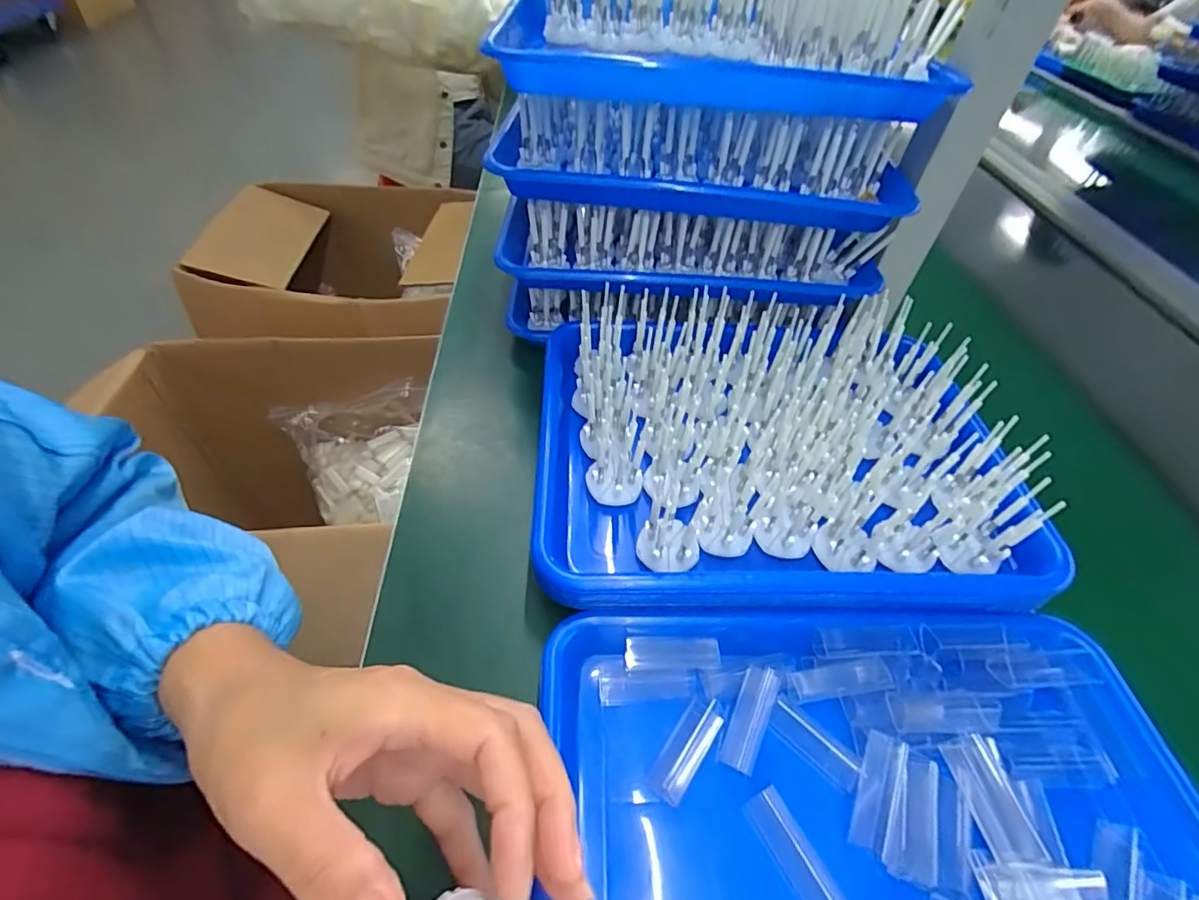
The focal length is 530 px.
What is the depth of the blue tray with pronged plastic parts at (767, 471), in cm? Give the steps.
Edges: (541, 447), (1047, 454)
Actual span ≈ 37.3 cm
Apparent span = √((1047 - 541)² + (454 - 447)²) = 506 px
Distance = focal length × actual span / apparent span = 530 × 37.3 / 506 = 39.1 cm
